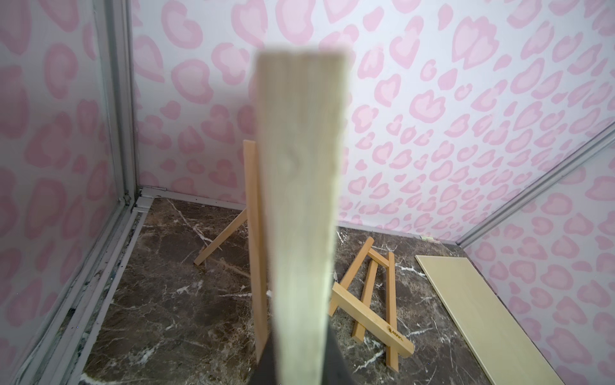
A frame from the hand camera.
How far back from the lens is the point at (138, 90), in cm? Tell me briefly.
The point at (138, 90) sits 37.8 cm from the camera.
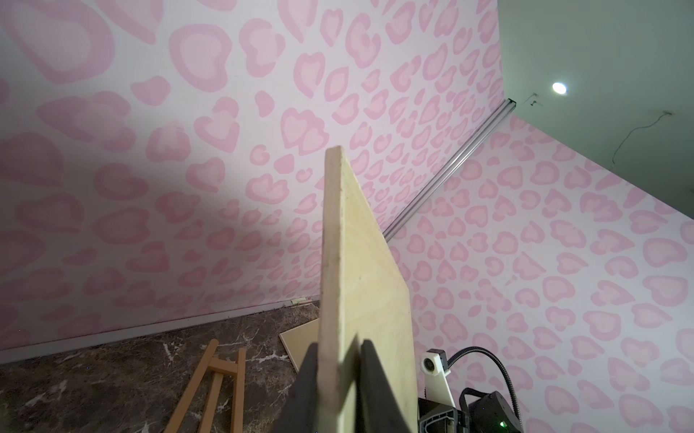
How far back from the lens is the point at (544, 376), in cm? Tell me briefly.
The point at (544, 376) sits 68.7 cm from the camera.
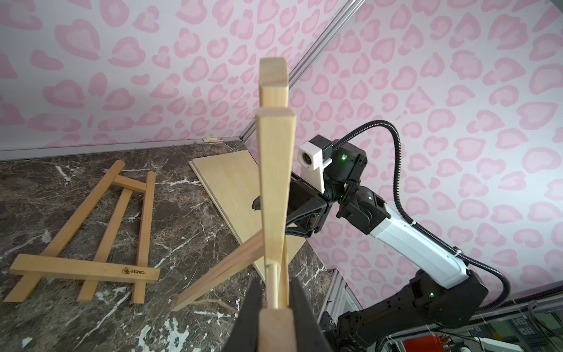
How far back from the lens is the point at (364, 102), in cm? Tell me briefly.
The point at (364, 102) sits 72.3 cm from the camera.
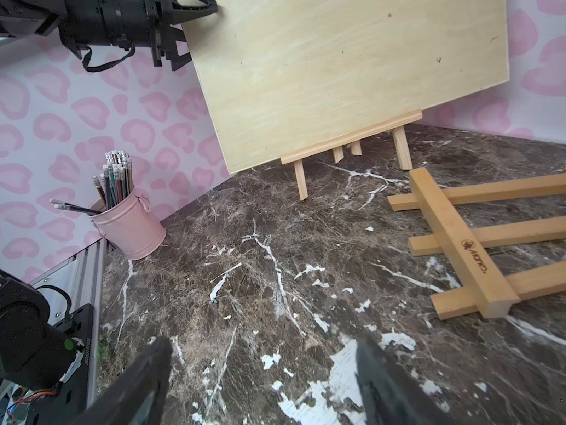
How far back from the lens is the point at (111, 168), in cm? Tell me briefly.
The point at (111, 168) sits 38.4 cm from the camera.
